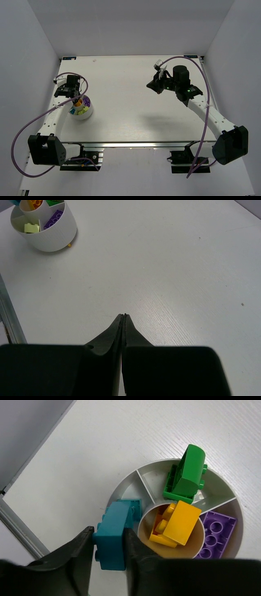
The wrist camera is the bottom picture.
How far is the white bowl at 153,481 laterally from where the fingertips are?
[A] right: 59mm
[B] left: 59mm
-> A
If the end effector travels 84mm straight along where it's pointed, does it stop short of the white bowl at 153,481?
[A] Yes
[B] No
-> A
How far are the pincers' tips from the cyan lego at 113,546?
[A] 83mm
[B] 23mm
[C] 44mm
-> B
